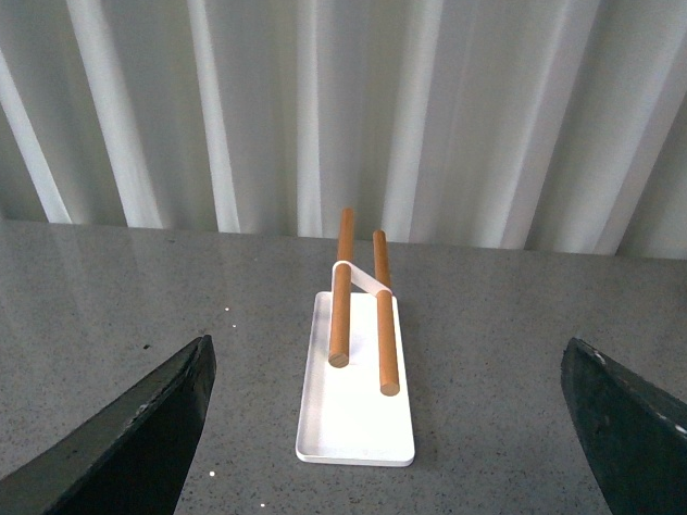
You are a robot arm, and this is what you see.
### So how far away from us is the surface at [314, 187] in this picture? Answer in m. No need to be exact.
Roughly 0.68 meters from the viewpoint.

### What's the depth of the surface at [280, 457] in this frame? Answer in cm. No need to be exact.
Roughly 37 centimeters.

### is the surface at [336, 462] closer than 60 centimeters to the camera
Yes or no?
yes

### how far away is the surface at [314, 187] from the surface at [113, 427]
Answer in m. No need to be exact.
Roughly 0.63 meters in a straight line.

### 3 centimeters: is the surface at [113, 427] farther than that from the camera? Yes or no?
yes

